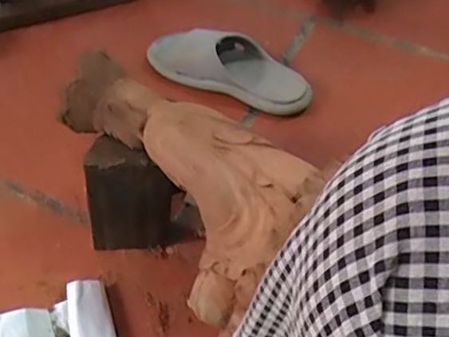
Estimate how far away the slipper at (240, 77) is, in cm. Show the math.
Edges: (152, 42), (313, 96)
Actual size across the view ≈ 26.4 cm
Size in pixels = √((313 − 152)² + (96 − 42)²) = 170 px
Focal length ≈ 540 px
Depth = focal length × actual size / size in pixels = 540 × 26.4 / 170 = 83.9 cm
